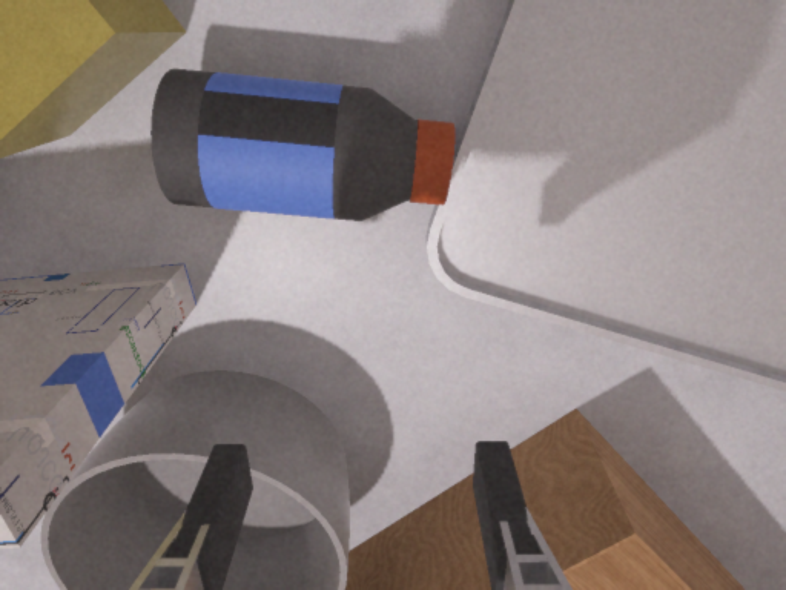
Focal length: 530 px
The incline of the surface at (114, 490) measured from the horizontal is 82 deg.
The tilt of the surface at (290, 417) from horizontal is 83 deg.
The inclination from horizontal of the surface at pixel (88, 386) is 90 deg.
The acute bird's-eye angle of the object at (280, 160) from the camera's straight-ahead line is 85 deg.
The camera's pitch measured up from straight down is 27 deg.
